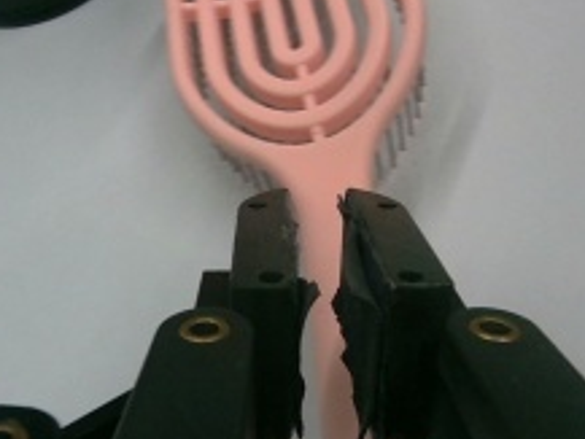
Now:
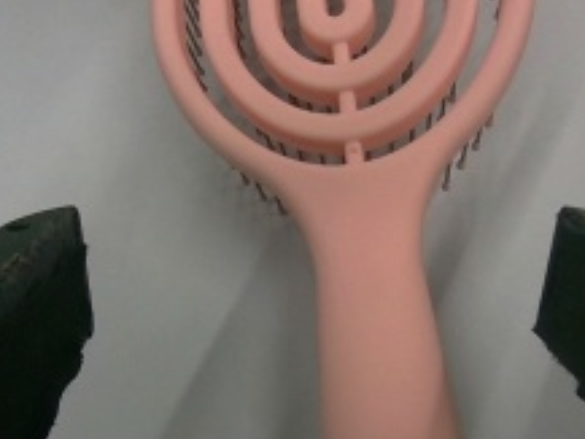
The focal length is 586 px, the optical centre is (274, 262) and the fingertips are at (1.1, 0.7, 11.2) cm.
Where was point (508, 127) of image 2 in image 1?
[438, 122]
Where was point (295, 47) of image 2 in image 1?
[270, 72]
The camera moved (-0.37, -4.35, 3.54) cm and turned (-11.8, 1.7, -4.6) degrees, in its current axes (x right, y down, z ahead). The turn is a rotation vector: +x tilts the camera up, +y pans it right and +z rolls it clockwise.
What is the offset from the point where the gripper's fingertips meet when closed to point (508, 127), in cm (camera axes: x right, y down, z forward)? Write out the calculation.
Same point in image 1: (438, 122)
Lens distortion: small
Without the rotation = (438, 122) rotated by (11.8, -1.7, 4.6) degrees = (447, 2)
Disparity in y = 2 - 127 = -125 px
Pixels from centre = 2 - 262 = -260 px
Depth = (focal length * move down - pixels from centre * move ahead) / disparity = (586 * (-4.35) - (-260) * 3.54) / (-125) = (-2549.1 - (-920.4)) / (-125) = -1628.7 / (-125) = 13.0 cm
Right of the camera = (x - centre x) * depth / focal length = (508 - 274) * 13.0 / 586 = 5.2 cm
Down from the camera = (y - centre y) * depth / focal length = (127 - 262) * 13.0 / 586 = -3.0 cm
From the fingertips = (right, down, depth) - fingertips = (5.2, -3.0, 13.0) - (1.1, 0.7, 11.2) = (4.1, -3.7, 1.8) cm
Is that point where the fingertips would close? no
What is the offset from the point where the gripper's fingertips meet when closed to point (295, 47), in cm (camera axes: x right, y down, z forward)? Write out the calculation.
Same point in image 1: (270, 72)
Lens distortion: small
Without the rotation = (270, 72) rotated by (11.8, -1.7, 4.6) degrees = (273, -73)
Disparity in y = -73 - 47 = -120 px
Pixels from centre = -73 - 262 = -335 px
Depth = (focal length * move down - pixels from centre * move ahead) / disparity = (586 * (-4.35) - (-335) * 3.54) / (-120) = (-2549.1 - (-1185.9)) / (-120) = -1363.2 / (-120) = 11.4 cm
Right of the camera = (x - centre x) * depth / focal length = (295 - 274) * 11.4 / 586 = 0.4 cm
Down from the camera = (y - centre y) * depth / focal length = (47 - 262) * 11.4 / 586 = -4.2 cm
From the fingertips = (right, down, depth) - fingertips = (0.4, -4.2, 11.4) - (1.1, 0.7, 11.2) = (-0.7, -4.9, 0.2) cm
Is that point where the fingertips would close? no
